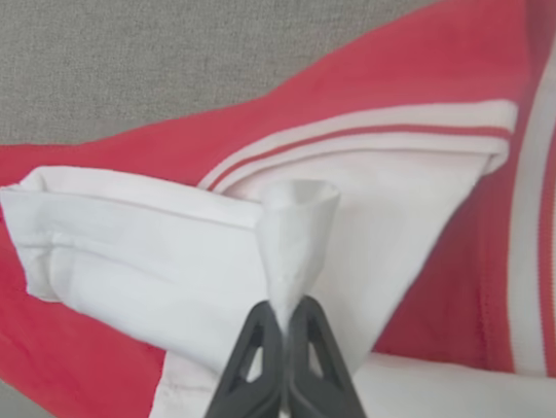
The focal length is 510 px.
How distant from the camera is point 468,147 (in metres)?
0.126

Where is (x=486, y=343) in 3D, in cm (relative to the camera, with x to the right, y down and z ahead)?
(5.6, 3.6, 13.5)

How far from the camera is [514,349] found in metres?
0.131

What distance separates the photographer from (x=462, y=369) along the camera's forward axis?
0.130 m

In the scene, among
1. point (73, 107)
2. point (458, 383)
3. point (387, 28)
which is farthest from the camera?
point (73, 107)

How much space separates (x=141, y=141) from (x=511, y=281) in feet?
0.496

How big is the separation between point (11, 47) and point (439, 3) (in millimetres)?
257

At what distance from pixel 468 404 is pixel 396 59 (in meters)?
0.094

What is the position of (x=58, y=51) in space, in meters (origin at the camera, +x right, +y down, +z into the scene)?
(-0.116, -0.083, 0.270)

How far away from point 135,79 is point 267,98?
0.080 m

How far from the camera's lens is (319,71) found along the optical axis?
0.163 meters

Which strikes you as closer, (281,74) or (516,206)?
(516,206)

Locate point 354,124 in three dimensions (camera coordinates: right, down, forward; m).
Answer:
(0.021, -0.023, 0.140)

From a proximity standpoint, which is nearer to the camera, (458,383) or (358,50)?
(458,383)

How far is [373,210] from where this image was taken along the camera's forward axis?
0.127m

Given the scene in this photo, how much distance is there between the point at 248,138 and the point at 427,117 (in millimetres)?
59

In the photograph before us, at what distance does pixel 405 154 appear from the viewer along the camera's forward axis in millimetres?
131

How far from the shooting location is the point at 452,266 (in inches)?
5.55

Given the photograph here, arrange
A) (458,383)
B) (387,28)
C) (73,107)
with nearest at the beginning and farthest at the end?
(458,383)
(387,28)
(73,107)

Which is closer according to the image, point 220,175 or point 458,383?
point 458,383

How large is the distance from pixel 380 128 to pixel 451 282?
1.86 inches

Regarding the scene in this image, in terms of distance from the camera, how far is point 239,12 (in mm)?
199

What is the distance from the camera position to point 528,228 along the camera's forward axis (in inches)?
5.23
